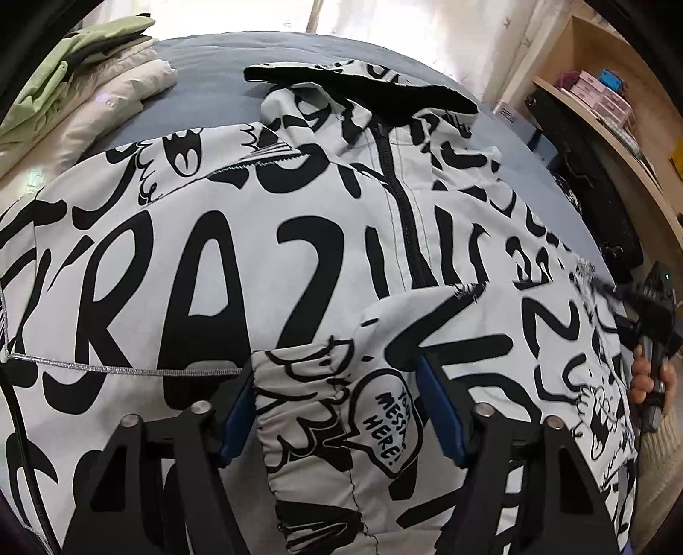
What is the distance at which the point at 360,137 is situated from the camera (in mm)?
204

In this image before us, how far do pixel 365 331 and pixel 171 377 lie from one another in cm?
9.2

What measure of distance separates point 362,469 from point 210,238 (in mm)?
132

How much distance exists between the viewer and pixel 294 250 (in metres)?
0.14

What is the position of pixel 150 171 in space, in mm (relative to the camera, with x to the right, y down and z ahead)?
(-127, -78, 129)

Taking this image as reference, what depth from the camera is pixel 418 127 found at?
0.21m

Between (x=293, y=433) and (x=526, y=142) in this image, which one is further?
(x=526, y=142)

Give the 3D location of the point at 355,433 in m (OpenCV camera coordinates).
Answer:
(0.007, 0.062, 0.102)

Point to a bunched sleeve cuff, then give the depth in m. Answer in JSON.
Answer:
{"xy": [337, 423], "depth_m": 0.103}

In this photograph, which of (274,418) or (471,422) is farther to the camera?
(274,418)

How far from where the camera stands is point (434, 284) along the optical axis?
163 millimetres

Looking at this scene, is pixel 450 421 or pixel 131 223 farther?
pixel 131 223

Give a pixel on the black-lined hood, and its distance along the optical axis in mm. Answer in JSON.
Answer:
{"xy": [363, 86], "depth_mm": 212}

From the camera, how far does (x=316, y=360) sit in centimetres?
11.0

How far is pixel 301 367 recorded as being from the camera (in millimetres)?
106

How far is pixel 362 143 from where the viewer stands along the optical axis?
0.669ft

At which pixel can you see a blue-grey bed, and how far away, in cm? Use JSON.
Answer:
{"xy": [214, 86], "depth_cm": 23.1}

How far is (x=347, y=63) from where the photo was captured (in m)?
0.25

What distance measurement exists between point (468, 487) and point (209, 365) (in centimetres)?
10.8

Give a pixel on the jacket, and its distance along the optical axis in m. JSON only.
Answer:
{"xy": [265, 256], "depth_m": 0.133}

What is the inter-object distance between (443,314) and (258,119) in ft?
0.77
